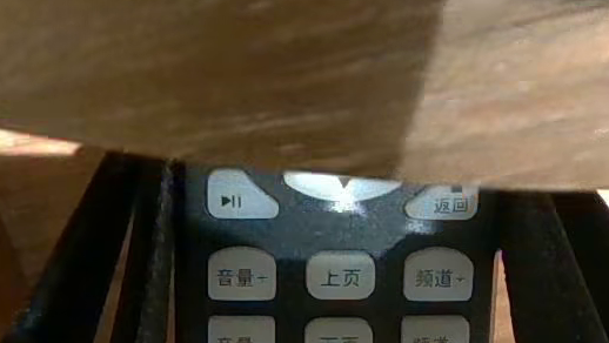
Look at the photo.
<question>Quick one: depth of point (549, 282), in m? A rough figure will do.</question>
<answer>0.08 m or so.</answer>
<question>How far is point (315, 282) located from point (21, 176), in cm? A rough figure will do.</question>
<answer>About 8 cm.</answer>
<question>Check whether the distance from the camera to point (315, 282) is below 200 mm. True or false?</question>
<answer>True</answer>
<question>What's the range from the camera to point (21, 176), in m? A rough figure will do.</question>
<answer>The camera is 0.15 m from point (21, 176).</answer>
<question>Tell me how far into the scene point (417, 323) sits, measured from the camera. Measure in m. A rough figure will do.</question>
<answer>0.09 m, roughly.</answer>
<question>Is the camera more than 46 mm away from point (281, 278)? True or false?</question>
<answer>True</answer>
